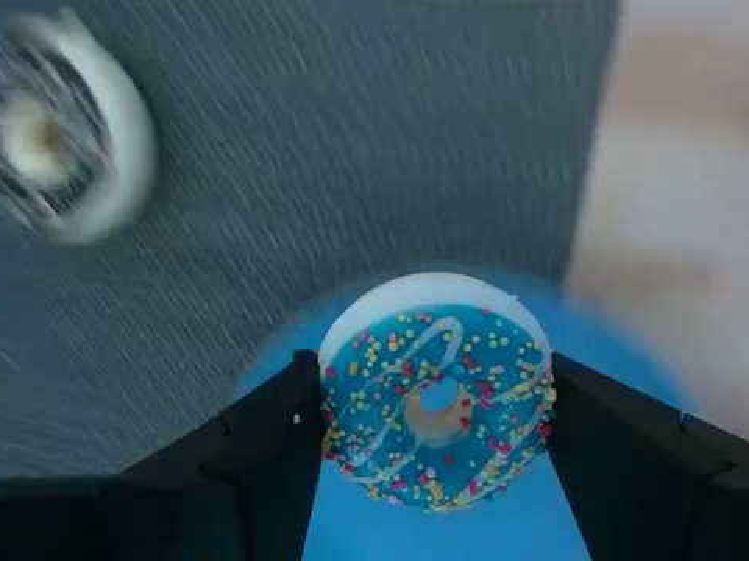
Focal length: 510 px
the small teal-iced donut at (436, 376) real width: 4.2 cm
